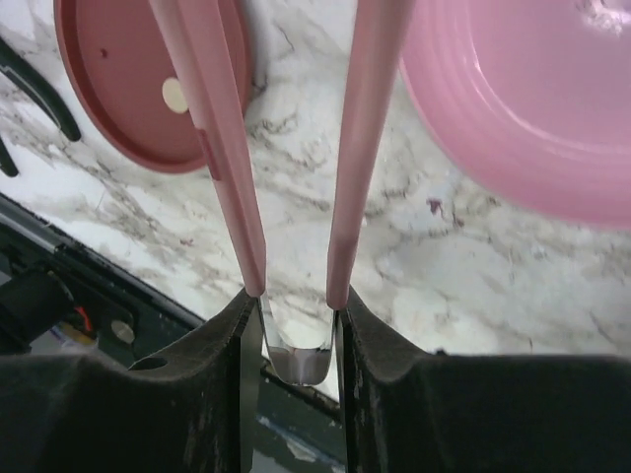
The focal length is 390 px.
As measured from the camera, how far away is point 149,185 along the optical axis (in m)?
0.302

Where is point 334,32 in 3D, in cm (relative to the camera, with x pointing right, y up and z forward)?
(0.8, 10.7, 19.9)

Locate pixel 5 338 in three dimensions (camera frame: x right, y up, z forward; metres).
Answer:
(-0.279, -0.088, 0.340)

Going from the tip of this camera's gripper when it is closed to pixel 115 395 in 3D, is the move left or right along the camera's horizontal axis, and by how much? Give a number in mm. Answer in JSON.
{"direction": "left", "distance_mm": 17}

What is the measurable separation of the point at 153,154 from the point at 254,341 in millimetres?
204

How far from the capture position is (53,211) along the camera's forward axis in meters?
0.365

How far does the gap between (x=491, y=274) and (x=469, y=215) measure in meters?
0.041

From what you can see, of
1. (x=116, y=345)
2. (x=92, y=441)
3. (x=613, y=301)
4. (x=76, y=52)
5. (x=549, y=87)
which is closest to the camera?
(x=92, y=441)

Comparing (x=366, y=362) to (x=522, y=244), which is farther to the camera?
(x=522, y=244)

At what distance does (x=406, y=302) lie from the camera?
265 millimetres

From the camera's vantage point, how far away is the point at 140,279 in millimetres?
366

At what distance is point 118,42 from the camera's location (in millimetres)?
243

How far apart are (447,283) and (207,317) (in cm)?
22.0

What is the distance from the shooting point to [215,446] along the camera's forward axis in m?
0.072

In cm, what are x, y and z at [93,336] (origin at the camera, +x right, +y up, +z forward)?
(-26.4, -11.4, 44.8)

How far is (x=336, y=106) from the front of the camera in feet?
0.713

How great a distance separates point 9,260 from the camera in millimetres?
429

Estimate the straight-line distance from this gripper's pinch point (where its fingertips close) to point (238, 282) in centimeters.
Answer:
18.0

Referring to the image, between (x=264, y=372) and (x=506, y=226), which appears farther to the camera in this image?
(x=264, y=372)

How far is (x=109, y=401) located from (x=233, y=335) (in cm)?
4.9

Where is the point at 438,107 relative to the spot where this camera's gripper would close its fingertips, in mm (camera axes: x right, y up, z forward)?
(61, 80, 28)

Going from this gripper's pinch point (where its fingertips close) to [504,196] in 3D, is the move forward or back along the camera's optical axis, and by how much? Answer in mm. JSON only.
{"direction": "forward", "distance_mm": 30}

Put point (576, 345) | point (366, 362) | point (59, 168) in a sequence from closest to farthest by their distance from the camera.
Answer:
point (366, 362), point (576, 345), point (59, 168)

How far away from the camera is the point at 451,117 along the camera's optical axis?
179 millimetres

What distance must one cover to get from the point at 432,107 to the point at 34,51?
0.951 feet

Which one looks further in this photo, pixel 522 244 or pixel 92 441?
pixel 522 244

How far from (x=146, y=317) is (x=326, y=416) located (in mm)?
206
